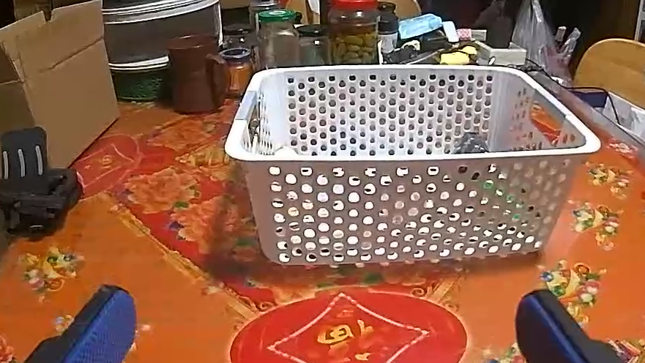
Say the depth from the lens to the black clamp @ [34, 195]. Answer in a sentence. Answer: The picture puts the black clamp @ [34, 195] at a depth of 41.4 centimeters.
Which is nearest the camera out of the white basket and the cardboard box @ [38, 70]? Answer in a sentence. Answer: In the depth comparison of the white basket and the cardboard box @ [38, 70], the closer one is the white basket.
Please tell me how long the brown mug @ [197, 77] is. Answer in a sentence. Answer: The maximum extent of the brown mug @ [197, 77] is roughly 12.3 centimeters.
